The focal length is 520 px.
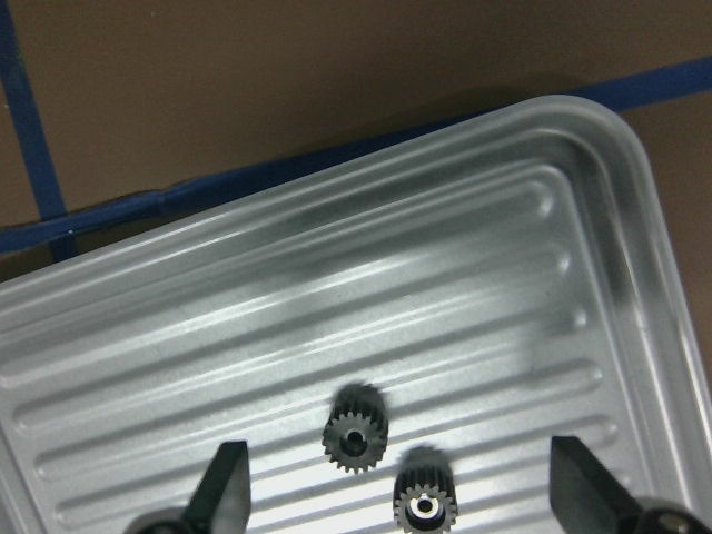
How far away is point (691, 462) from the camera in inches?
6.70

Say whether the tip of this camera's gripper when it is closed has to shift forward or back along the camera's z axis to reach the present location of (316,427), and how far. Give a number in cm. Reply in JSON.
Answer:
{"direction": "forward", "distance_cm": 2.3}

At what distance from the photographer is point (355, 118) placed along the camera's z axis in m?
0.169

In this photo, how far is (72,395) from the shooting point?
19.0 centimetres

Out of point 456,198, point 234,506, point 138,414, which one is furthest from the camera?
point 138,414

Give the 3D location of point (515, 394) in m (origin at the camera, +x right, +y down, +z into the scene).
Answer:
(0.053, 0.043, 0.175)

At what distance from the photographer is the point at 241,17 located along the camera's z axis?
16.7 centimetres

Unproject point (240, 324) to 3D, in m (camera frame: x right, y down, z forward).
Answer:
(-0.041, 0.020, 0.181)

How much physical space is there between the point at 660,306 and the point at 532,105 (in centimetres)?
7.5

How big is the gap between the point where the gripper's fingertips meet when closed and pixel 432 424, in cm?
2.4

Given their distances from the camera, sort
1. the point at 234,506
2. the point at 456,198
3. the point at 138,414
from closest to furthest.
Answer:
the point at 234,506
the point at 456,198
the point at 138,414

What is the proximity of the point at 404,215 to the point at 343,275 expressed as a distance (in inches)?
1.13

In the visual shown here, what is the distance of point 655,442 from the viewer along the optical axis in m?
0.173

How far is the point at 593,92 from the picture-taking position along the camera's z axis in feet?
0.531

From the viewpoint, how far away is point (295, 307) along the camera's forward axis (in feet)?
0.584

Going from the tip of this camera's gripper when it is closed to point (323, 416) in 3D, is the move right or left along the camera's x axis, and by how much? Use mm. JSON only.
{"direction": "left", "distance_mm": 24}

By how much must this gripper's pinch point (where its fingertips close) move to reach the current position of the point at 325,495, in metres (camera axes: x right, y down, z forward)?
(-0.024, 0.025, 0.026)

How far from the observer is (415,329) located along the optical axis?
0.575 ft

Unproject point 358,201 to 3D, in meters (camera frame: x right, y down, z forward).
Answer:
(0.000, -0.021, 0.171)

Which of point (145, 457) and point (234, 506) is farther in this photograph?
point (145, 457)

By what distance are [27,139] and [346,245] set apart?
11.8 centimetres

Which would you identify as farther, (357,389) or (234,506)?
(357,389)

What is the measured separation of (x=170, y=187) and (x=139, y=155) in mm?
15

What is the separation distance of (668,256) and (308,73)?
127 mm

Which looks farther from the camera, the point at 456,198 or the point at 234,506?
the point at 456,198

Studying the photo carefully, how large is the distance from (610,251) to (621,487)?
77 millimetres

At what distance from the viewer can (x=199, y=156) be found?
0.175 meters
